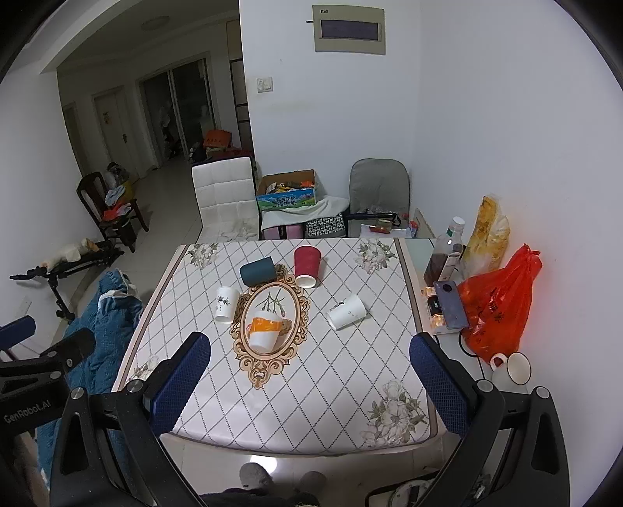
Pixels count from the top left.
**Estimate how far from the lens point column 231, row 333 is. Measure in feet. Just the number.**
2

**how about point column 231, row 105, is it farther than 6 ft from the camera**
yes

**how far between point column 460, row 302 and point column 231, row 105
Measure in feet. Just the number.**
14

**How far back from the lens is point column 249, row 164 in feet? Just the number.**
4

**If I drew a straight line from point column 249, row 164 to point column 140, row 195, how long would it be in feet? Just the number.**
10

